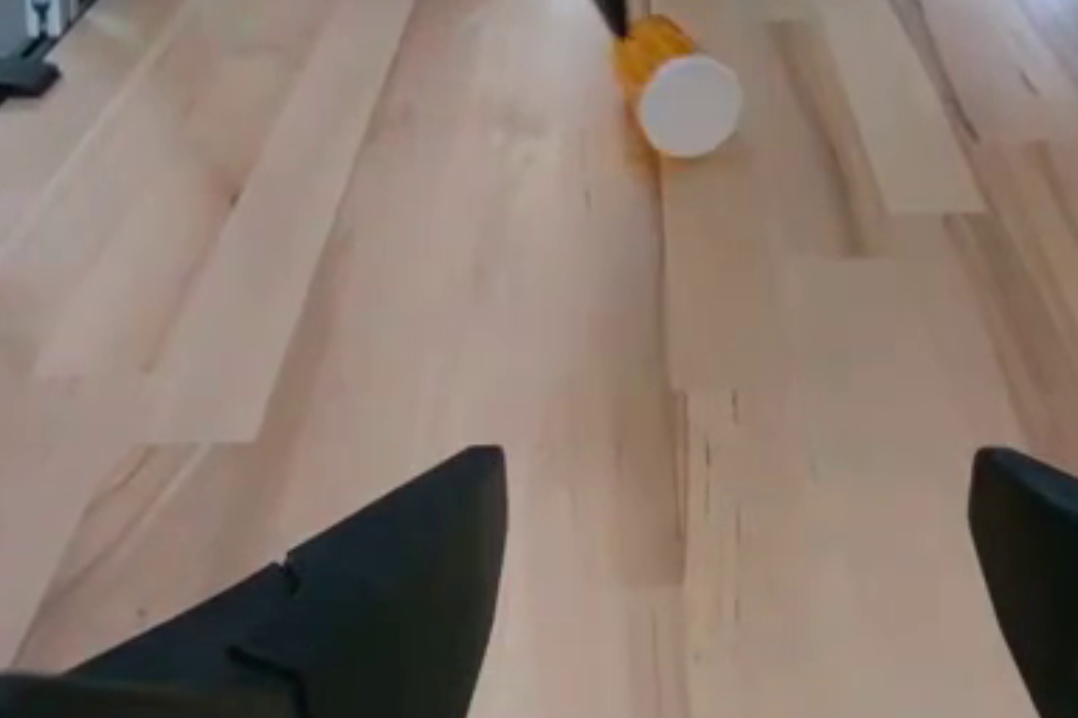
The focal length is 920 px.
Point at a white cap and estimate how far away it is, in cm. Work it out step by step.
Pixel: (690, 97)
Edges: (637, 105), (741, 105)
Size in pixels = 741 - 637 = 104 px
True size: about 4.6 cm
Depth = focal length * true size / size in pixels = 920 * 4.6 / 104 = 40.7 cm
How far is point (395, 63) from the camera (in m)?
0.479
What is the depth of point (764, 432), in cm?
29.7
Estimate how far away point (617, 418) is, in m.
0.303
